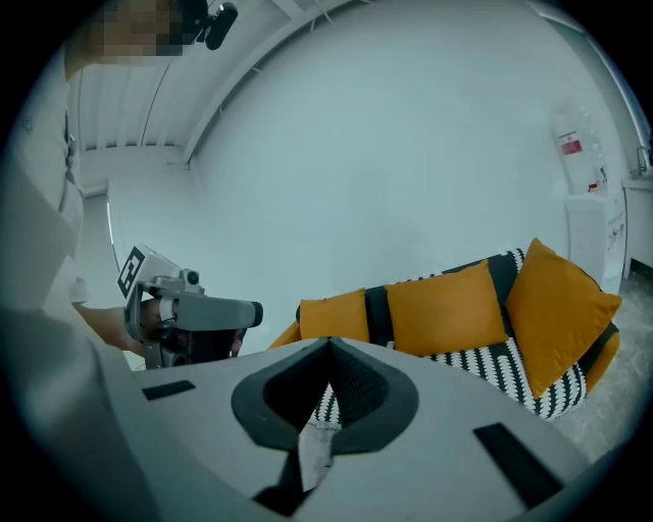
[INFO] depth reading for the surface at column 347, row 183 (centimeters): 84.7
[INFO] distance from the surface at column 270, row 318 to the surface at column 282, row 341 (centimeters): 56.5
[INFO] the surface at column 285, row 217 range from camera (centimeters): 110.0
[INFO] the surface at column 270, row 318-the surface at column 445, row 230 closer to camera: surface at column 445, row 230
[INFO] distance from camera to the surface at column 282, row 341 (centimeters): 102.4
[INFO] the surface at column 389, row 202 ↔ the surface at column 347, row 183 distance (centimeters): 26.8
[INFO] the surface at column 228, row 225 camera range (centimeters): 143.1
